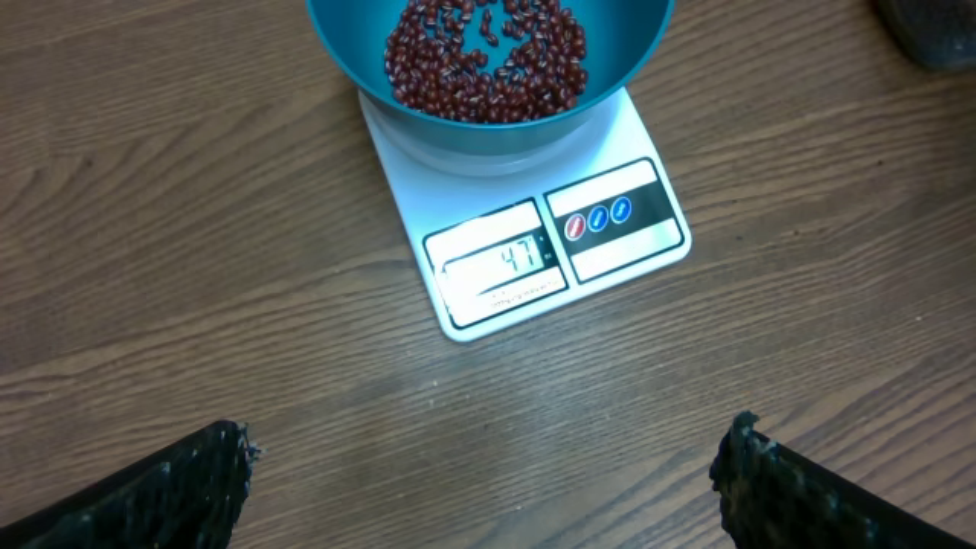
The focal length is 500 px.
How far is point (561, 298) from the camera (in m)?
0.276
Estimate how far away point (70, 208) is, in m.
0.300
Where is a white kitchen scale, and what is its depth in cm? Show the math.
Location: (537, 226)
Endpoints: (403, 222), (646, 131)
Size in the image = √((646 - 403)² + (222 - 131)²) = 259 px
Actual size ≈ 15.1 cm
Distance from the camera = focal length · actual size / size in the image = 500 · 15.1 / 259 = 29.2 cm
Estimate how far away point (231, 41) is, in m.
0.328
